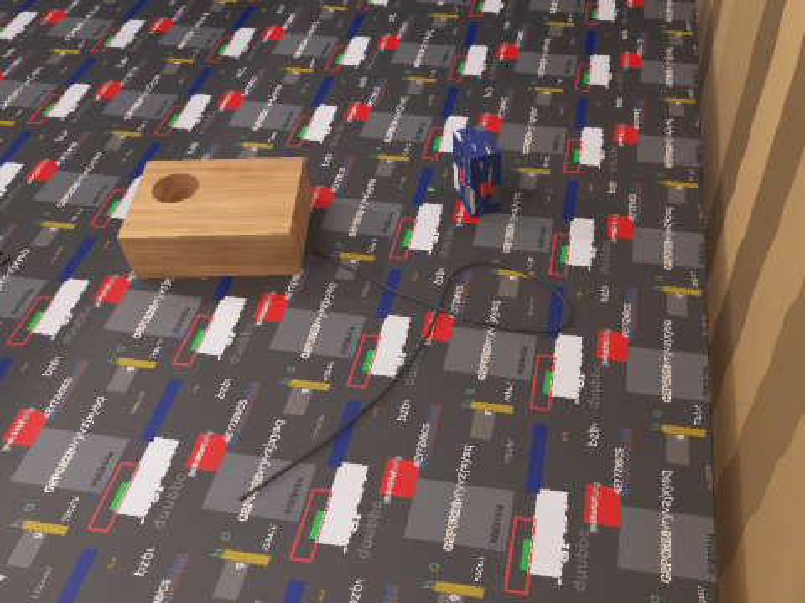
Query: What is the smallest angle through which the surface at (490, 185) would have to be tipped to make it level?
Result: 90°
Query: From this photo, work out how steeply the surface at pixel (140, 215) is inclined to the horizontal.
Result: 0°
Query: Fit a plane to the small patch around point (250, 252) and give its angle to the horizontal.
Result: 90°
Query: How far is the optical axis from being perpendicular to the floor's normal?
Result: 47°
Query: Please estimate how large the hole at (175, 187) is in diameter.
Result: 0.046 m
